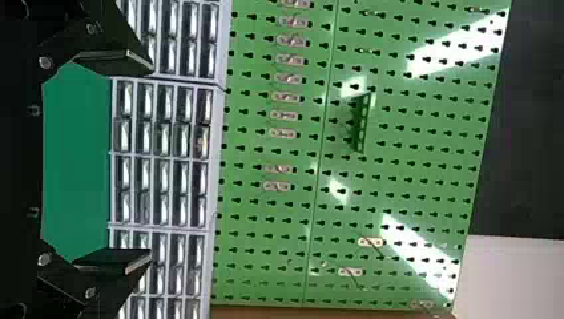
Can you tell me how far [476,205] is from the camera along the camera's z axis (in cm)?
95.9

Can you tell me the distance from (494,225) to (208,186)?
964 mm

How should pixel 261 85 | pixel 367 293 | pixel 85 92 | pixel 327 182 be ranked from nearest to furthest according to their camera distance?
pixel 85 92, pixel 261 85, pixel 327 182, pixel 367 293

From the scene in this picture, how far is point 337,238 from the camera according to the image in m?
0.86

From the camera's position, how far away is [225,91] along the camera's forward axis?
76.9 cm

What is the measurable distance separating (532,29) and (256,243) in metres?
1.07

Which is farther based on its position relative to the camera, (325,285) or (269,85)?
(325,285)

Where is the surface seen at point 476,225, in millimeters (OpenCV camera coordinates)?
(660, 215, 969)

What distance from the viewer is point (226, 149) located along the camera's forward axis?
2.604 feet

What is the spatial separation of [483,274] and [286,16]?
1.09 meters

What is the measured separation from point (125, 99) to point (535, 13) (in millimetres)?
1187

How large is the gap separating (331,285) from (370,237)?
0.618ft

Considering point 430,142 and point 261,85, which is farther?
point 430,142

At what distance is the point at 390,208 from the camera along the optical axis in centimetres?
85.6

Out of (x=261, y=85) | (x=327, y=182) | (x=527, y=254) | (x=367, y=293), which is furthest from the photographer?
(x=527, y=254)

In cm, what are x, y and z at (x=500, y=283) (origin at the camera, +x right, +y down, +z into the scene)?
(78.5, 43.9, 102.4)

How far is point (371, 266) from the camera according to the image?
877mm

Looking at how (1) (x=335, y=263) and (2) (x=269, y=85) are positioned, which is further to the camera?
(1) (x=335, y=263)

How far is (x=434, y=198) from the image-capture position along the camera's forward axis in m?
0.87

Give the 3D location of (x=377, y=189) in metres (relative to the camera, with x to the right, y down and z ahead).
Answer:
(0.276, 0.080, 0.844)

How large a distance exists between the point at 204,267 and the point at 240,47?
567mm

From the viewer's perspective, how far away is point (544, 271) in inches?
40.59

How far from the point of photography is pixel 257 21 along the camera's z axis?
75.5 centimetres
